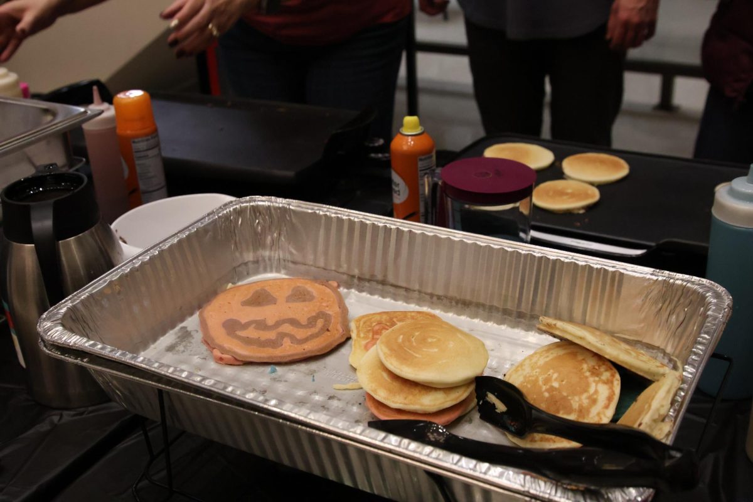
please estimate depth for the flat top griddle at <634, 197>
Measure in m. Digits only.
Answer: 1.38
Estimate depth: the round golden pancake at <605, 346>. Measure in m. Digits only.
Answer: 0.92
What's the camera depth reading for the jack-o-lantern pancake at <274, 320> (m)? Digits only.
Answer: 1.10
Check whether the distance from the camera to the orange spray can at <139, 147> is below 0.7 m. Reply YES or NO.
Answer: NO.
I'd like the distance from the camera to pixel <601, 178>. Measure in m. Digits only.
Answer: 1.41
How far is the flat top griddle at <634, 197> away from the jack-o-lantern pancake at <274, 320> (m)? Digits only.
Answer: 0.56
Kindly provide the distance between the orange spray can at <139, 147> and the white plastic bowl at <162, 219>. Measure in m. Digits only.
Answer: 0.10
